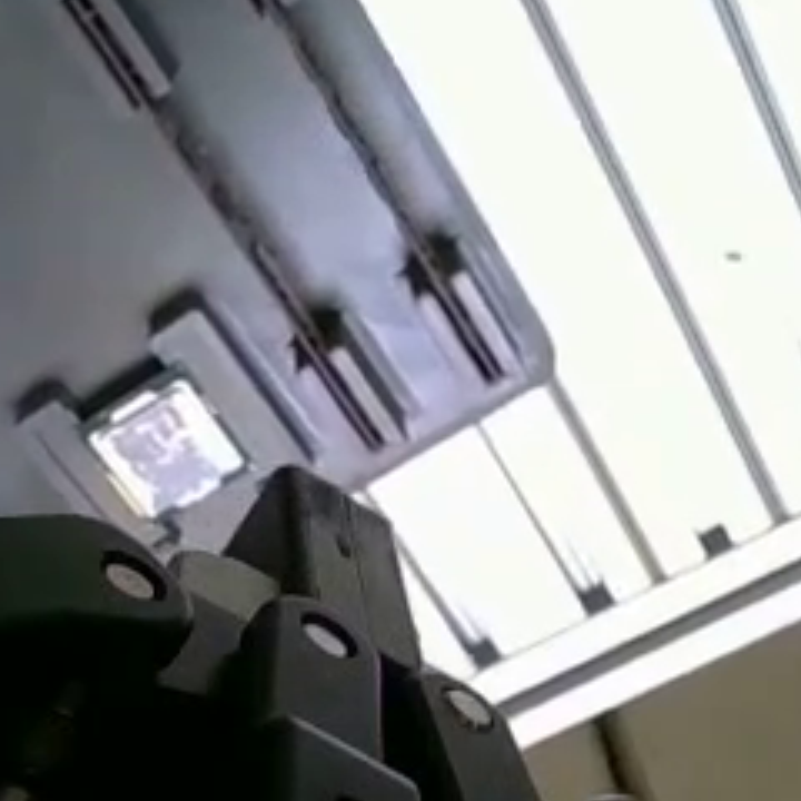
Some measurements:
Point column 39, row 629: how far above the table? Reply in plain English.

Its height is 0.260m.

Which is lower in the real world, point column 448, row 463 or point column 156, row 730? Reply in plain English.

It's point column 448, row 463.

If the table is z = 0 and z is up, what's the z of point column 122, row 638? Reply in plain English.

It's 0.255m up.

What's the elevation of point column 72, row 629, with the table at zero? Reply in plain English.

Its height is 0.258m.

